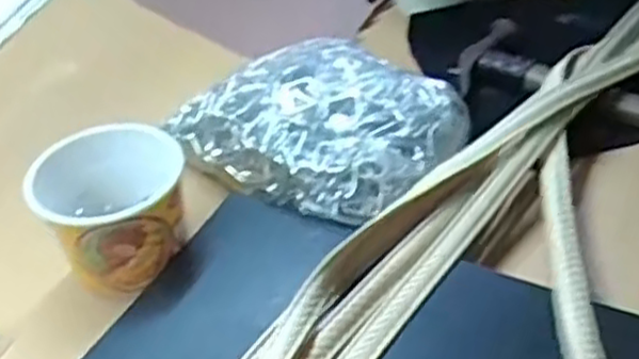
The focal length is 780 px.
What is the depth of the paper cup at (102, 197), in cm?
50.9
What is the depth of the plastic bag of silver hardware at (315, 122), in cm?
56.9
